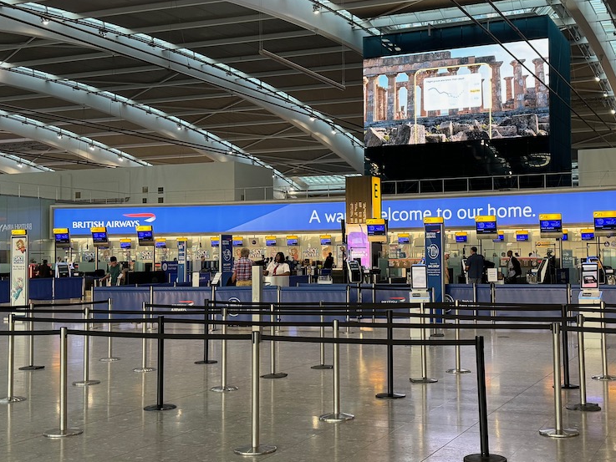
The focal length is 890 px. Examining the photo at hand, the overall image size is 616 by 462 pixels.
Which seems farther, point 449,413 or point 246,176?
point 246,176

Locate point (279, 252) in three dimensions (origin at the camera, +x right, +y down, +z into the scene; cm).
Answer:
(-97, 76, 3169)

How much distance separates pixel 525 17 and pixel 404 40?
4.39 metres

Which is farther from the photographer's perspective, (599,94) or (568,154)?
(599,94)

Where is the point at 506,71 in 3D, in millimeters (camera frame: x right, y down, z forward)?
(6589, -5308, 29220)

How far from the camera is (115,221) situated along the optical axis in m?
35.9

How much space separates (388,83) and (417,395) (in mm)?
23052

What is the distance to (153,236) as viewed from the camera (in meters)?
34.7

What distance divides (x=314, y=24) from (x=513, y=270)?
9.90 meters

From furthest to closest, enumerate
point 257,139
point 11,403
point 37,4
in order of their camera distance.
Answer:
1. point 257,139
2. point 37,4
3. point 11,403

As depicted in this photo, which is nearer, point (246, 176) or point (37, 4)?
point (37, 4)

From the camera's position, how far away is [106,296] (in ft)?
75.7

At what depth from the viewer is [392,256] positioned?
30987mm

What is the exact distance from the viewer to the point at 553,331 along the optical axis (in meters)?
7.24

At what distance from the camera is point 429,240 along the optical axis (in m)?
19.4

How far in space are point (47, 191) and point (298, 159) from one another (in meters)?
18.7

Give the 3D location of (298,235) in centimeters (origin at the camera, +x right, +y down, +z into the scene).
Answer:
(-31, 14, 3240)

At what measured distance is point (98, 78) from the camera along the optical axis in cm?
3702

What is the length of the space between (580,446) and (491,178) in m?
23.8

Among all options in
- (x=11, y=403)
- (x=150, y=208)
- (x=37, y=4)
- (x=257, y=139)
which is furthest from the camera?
(x=257, y=139)

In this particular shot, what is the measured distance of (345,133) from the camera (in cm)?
4629

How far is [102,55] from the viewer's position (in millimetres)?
33337

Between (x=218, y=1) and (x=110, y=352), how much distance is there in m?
16.4
